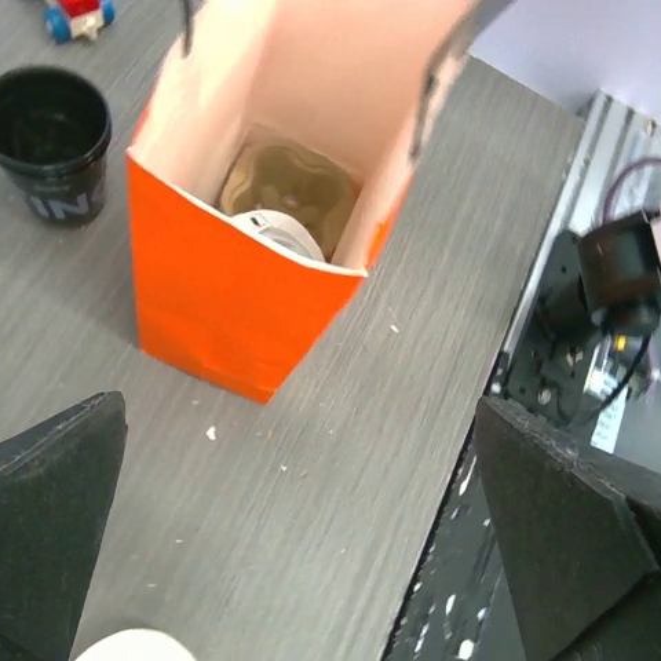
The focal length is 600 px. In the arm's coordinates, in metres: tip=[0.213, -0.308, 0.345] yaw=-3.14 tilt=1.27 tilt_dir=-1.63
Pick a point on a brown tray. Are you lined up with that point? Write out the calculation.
Brown tray: pixel (289, 172)
Going straight down, the gripper lands at: (213, 522)
Offset right in the picture ≈ 0.045 m
Offset up in the picture ≈ 0.291 m
Picture right, in the arm's axes = (cos(yaw), sin(yaw)) = (cos(-3.14), sin(-3.14)) = (-1.000, -0.002)
Picture up, in the arm's axes = (-sin(yaw), cos(yaw)) = (0.002, -1.000)
Move = offset right × picture right + offset up × picture up = 0.045 × (-1.000, -0.002) + 0.291 × (0.002, -1.000) = (-0.044, -0.291) m
New position = tip + move = (0.213, -0.308) + (-0.044, -0.291) = (0.169, -0.599) m
Length of the move = √((-0.044)² + (-0.291)²) = 0.294 m
Lined up (within 0.02 m)? 0.294 ≥ 0.02, so no
